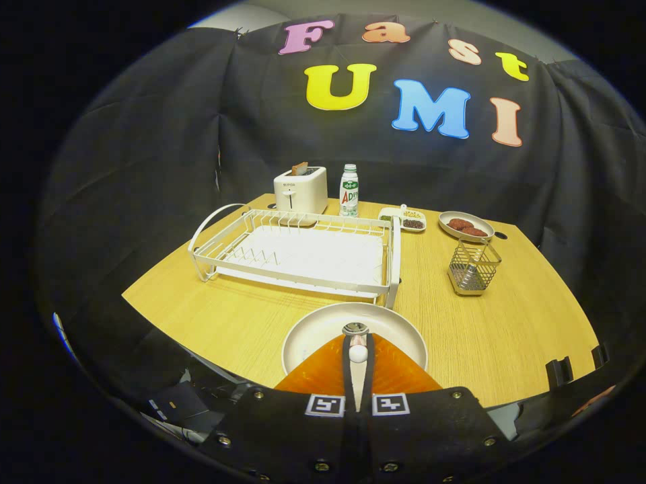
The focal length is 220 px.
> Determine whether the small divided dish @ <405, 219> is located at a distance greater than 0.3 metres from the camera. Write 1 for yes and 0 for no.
1
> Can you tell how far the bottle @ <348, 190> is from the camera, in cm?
62.8 centimetres
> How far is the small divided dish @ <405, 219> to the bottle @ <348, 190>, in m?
0.212 metres
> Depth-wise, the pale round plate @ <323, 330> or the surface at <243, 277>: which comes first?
the pale round plate @ <323, 330>
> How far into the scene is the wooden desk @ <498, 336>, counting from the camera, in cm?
24.7 centimetres
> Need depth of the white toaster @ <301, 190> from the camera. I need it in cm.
59.2 centimetres
